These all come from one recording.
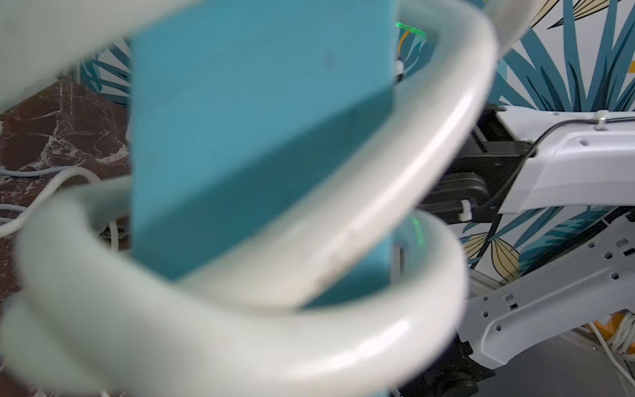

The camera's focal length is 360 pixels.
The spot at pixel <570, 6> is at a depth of 55.7 cm.
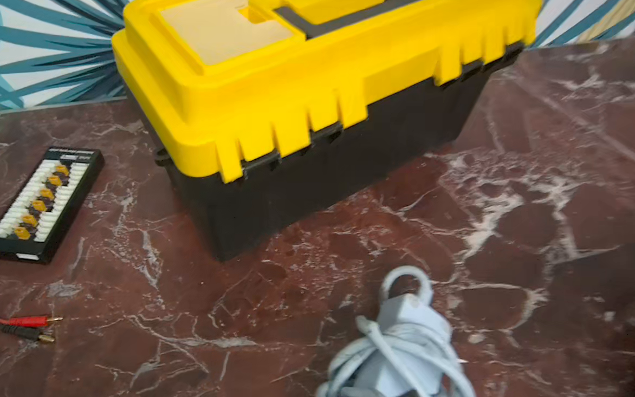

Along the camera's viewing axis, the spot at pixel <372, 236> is 38.2 cm out.
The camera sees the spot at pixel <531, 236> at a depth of 40.5 cm.
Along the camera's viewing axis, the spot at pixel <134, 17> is 25.9 cm out.
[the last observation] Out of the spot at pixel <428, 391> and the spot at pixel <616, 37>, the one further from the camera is the spot at pixel <616, 37>.
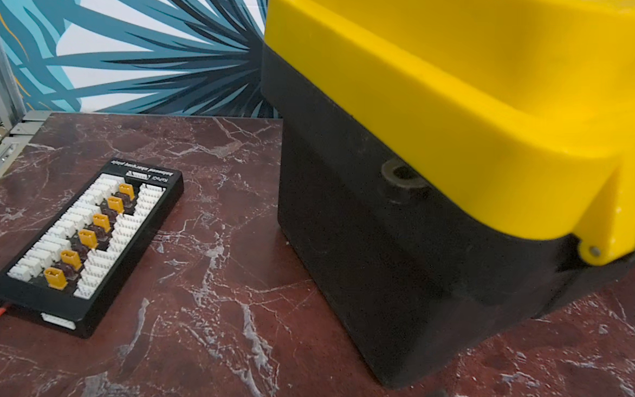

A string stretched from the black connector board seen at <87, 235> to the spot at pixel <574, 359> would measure 31.5 cm.
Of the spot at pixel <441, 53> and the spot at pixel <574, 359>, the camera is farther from the spot at pixel <574, 359>.
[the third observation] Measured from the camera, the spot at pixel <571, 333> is 26.4 cm away.
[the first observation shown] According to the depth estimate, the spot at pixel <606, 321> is 84.8 cm from the camera.
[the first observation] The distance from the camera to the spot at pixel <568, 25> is 57.0 cm.
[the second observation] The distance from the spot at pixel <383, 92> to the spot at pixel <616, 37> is 66.1 cm.
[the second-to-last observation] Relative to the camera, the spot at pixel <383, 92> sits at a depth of 29.6 cm.
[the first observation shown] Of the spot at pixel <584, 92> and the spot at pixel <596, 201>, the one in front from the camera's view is the spot at pixel <596, 201>.
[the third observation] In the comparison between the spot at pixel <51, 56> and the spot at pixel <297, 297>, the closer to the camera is the spot at pixel <297, 297>.
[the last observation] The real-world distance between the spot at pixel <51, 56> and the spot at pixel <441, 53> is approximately 42.8 cm.
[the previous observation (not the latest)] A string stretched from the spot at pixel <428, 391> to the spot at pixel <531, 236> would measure 22.4 cm.
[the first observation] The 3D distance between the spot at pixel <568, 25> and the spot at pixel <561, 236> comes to 36.4 cm.
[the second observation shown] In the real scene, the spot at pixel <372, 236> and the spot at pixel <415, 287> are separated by 6.1 cm, point to point.
